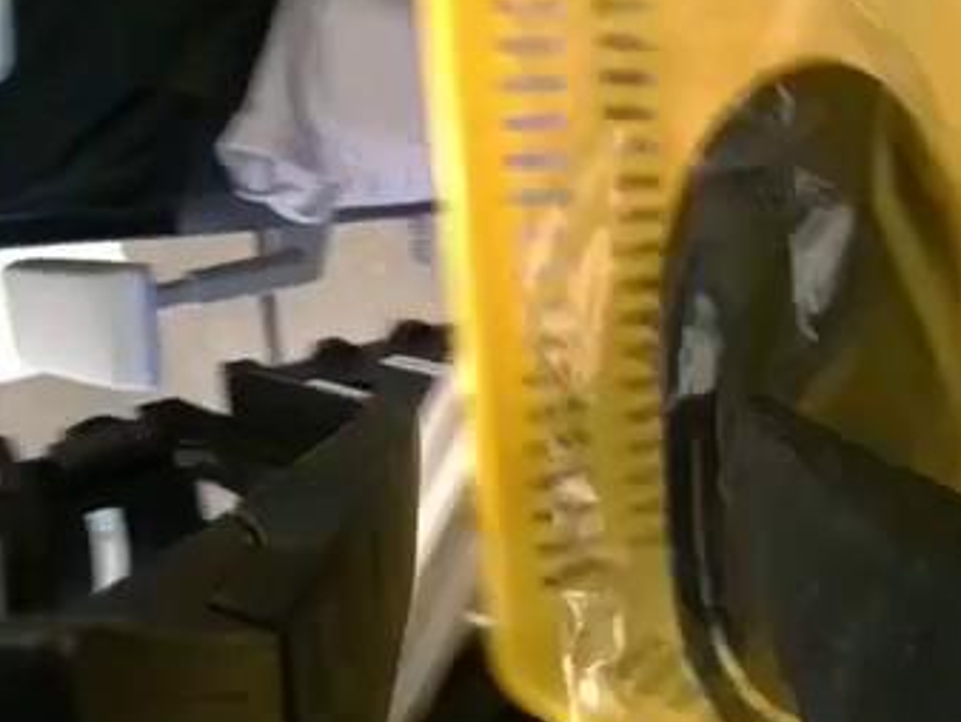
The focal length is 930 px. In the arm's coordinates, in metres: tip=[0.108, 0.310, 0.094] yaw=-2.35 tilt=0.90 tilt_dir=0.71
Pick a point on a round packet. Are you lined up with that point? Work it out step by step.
Round packet: at (777, 372)
Spot straight below the gripper: (796, 345)
Error right in the picture ≈ -0.003 m
Error up in the picture ≈ -0.004 m
Picture right, in the arm's axes = (cos(yaw), sin(yaw)) = (cos(-2.35), sin(-2.35)) = (-0.703, -0.711)
Picture up, in the arm's axes = (-sin(yaw), cos(yaw)) = (0.711, -0.703)
Move = error right × picture right + error up × picture up = -0.003 × (-0.703, -0.711) + (-0.004) × (0.711, -0.703) = (-0.001, 0.005) m
Target = tip + move = (0.108, 0.310) + (-0.001, 0.005) = (0.107, 0.315) m
Distance to move = √((-0.001)² + 0.005²) = 0.005 m
Lined up (within 0.02 m)? 0.005 < 0.02, so yes
